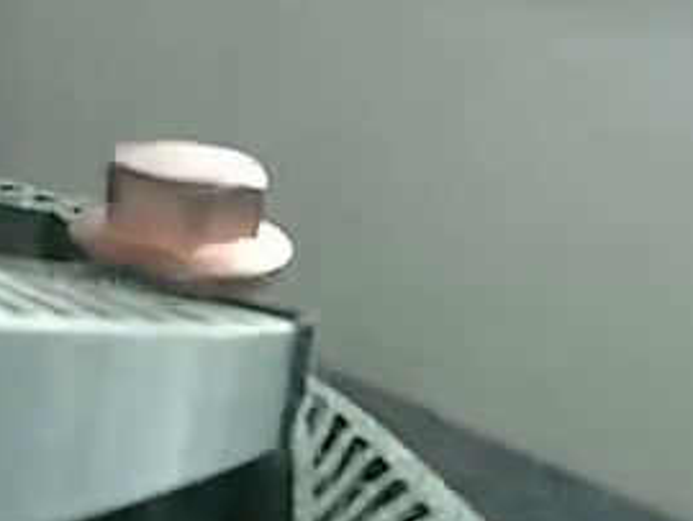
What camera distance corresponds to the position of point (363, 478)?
105mm

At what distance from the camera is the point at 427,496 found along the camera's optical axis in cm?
10.2

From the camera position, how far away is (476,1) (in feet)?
1.733

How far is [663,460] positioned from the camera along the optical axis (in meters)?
0.518

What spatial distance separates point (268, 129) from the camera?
0.614m

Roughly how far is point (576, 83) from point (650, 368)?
0.125m

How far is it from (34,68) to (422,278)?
307 millimetres

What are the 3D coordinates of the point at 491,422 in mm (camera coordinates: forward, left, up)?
(564, -67, -76)

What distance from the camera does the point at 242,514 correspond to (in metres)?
0.119

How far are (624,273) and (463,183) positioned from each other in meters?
0.084

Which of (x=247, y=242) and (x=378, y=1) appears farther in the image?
(x=378, y=1)

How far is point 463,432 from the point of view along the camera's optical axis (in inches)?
22.31

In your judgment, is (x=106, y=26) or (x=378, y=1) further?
(x=106, y=26)

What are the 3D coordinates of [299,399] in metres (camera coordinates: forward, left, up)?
(0.115, 0.005, -0.014)

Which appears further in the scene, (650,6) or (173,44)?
(173,44)

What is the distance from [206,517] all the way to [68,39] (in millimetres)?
622

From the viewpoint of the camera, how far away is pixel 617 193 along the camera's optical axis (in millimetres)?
507

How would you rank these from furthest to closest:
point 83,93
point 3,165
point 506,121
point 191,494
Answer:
point 3,165
point 83,93
point 506,121
point 191,494

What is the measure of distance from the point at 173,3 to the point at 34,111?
14.4 cm

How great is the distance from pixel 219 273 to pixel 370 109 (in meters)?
0.470

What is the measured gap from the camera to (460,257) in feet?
1.832

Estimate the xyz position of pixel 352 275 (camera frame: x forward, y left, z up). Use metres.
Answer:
(0.598, -0.003, -0.008)

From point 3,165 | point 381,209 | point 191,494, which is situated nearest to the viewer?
point 191,494
